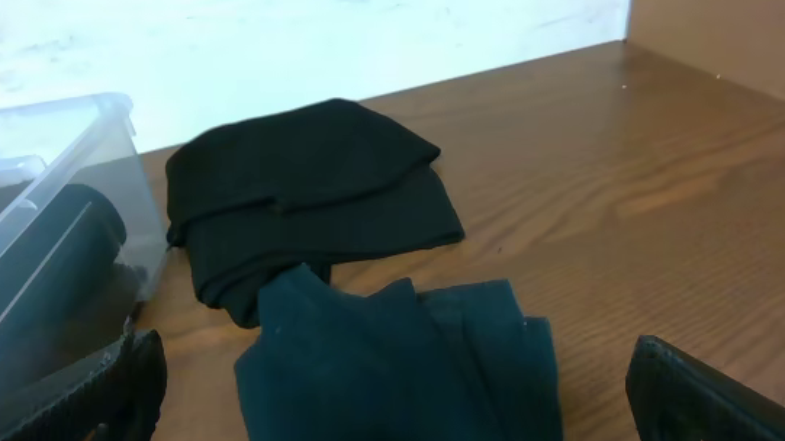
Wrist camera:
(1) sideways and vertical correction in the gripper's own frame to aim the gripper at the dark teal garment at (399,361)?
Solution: right 0.2cm; down 10.6cm
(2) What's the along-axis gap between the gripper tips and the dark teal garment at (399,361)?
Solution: 11.4cm
